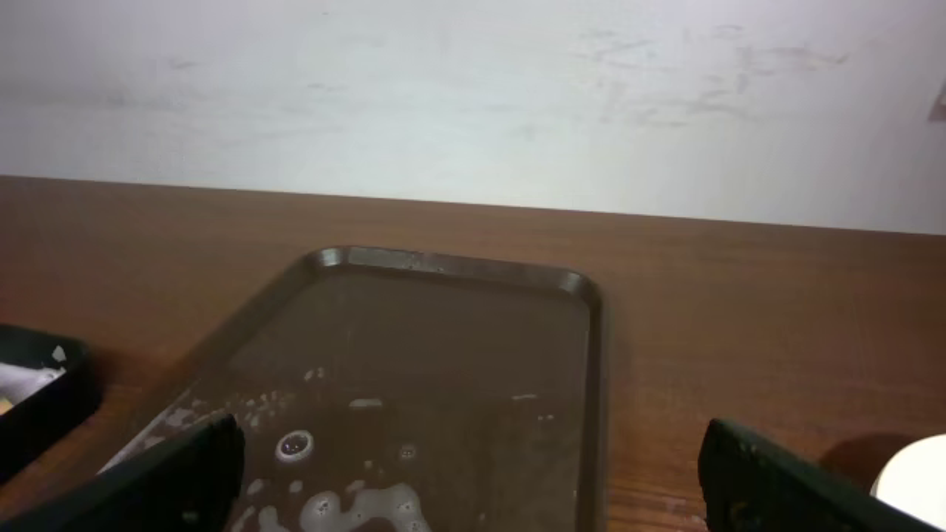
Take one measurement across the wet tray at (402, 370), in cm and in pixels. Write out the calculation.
Real span ≈ 31.0 cm
Opposite edges: (166, 389), (602, 389)
Apparent span = 602 − 166 = 436 px
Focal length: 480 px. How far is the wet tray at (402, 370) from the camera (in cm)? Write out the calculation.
Distance = focal length × real span ÷ apparent span = 480 × 31.0 ÷ 436 = 34.1 cm
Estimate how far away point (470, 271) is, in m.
0.475
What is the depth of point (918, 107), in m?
0.485
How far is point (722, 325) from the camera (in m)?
0.402
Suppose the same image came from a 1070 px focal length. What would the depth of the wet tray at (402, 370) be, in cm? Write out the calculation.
Distance = focal length × real span ÷ apparent span = 1070 × 31.0 ÷ 436 = 76.1 cm
